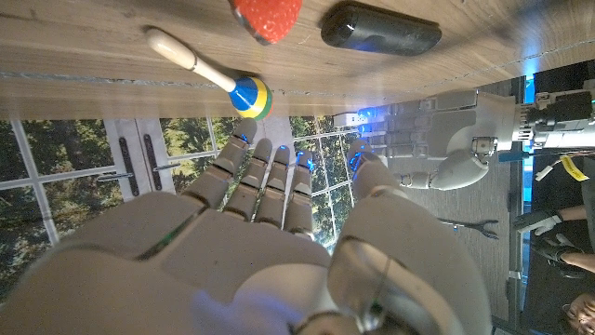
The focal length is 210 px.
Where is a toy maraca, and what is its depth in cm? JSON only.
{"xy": [251, 96], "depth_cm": 28.4}
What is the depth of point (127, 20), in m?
0.159
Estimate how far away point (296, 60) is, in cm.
27.0
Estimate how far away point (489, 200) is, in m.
1.525
